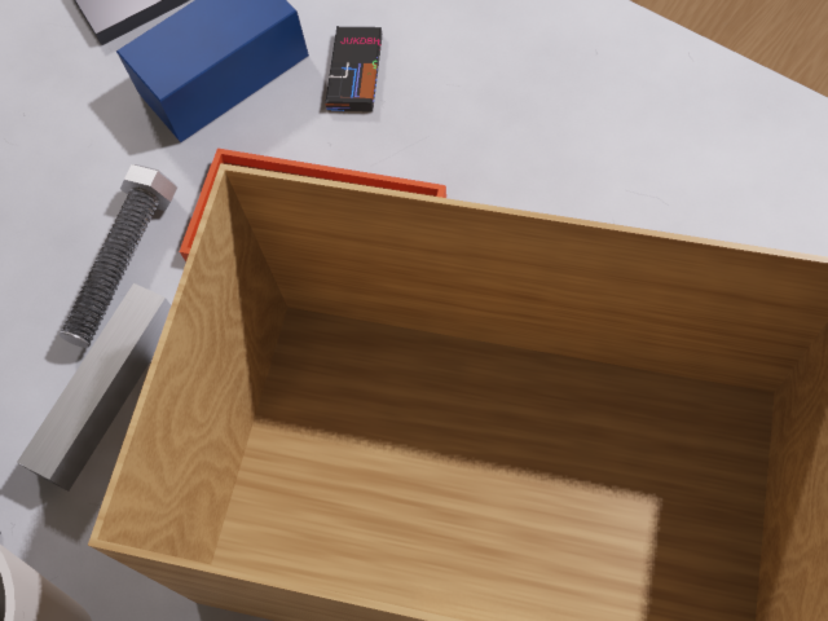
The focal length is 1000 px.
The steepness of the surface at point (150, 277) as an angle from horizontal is 0°.
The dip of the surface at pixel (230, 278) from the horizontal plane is 90°.
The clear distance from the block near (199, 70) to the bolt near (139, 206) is 3.0 centimetres.
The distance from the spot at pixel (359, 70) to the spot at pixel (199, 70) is 8.4 centimetres.
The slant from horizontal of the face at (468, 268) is 90°.
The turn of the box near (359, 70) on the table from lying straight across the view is 85°.
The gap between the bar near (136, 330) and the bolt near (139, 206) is 0.8 centimetres.
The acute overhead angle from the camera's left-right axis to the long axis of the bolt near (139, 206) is 72°.
